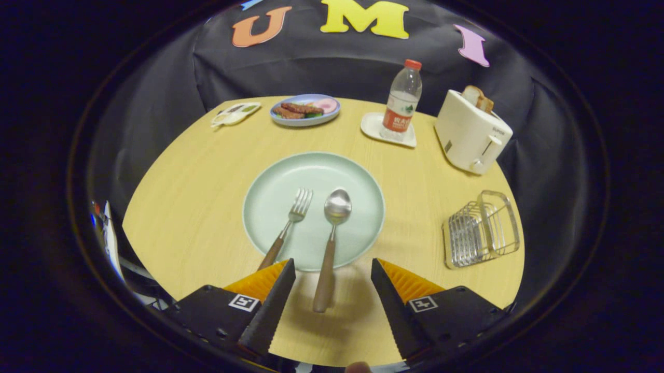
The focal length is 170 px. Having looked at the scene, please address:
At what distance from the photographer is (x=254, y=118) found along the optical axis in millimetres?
439

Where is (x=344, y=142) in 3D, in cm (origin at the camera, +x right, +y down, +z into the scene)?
(1.6, -12.2, 35.8)

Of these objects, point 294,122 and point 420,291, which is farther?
point 294,122

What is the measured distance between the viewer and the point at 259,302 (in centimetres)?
6.3

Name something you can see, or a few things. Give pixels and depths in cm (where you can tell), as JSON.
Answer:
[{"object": "spoon", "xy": [332, 238], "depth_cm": 20.1}, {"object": "round wooden table", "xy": [197, 207], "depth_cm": 23.4}, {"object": "fork", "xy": [290, 220], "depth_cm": 21.9}, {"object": "toaster", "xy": [471, 132], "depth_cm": 23.6}, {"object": "wire cutlery holder", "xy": [482, 230]}, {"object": "pale green plate", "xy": [270, 181], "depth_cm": 26.1}]

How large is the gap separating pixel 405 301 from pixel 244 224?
21.0 centimetres

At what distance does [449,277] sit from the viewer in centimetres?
17.0

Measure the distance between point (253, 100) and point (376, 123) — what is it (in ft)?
1.775

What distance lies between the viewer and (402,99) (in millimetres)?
263

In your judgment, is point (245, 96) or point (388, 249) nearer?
point (388, 249)

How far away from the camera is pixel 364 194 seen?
25.5 centimetres

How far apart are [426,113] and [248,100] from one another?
796mm

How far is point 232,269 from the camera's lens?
0.178m

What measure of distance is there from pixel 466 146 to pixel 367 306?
384mm

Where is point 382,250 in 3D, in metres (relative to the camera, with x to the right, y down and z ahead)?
(0.061, 0.094, 0.208)

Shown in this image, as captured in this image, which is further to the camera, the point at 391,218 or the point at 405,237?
the point at 391,218

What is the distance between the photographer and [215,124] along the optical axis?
0.396 meters

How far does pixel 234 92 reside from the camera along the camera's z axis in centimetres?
59.8
